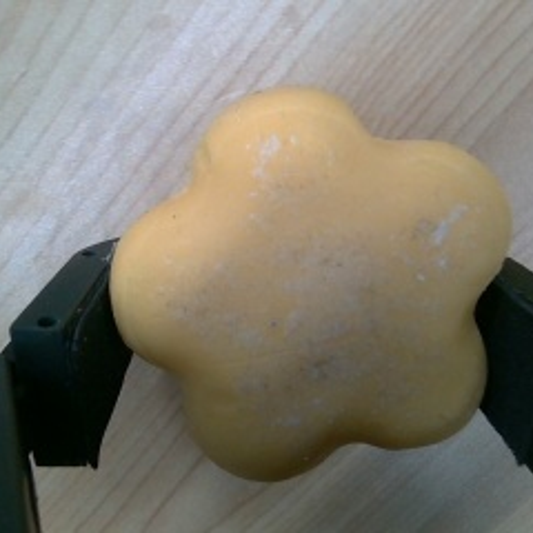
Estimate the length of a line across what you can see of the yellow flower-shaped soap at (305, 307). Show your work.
Real span ≈ 5.7 cm
Opposite edges: (235, 474), (376, 138)
Span in pixels = √((376 - 235)² + (474 - 138)²) = 364 px
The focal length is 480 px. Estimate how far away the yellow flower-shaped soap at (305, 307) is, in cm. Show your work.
Distance = focal length · real span / span in pixels = 480 · 5.7 / 364 = 7.5 cm
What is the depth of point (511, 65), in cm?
10.2
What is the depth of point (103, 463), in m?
0.119
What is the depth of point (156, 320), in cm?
7.1
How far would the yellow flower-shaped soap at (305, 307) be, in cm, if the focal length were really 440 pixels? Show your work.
Distance = focal length · real span / span in pixels = 440 · 5.7 / 364 = 6.9 cm
